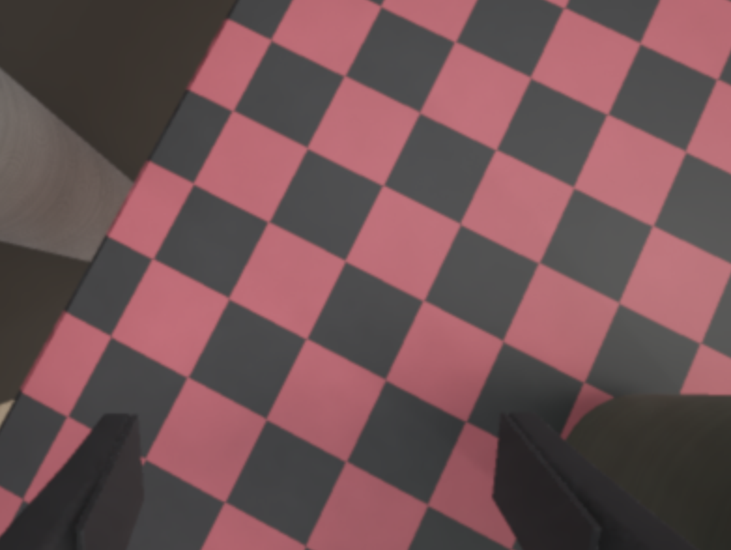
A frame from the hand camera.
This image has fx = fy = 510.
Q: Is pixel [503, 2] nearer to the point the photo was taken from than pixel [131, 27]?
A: yes
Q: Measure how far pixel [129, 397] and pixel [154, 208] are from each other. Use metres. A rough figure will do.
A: about 0.07 metres
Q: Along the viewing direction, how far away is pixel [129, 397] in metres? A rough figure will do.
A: about 0.17 metres
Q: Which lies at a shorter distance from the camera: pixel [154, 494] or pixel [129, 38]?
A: pixel [154, 494]
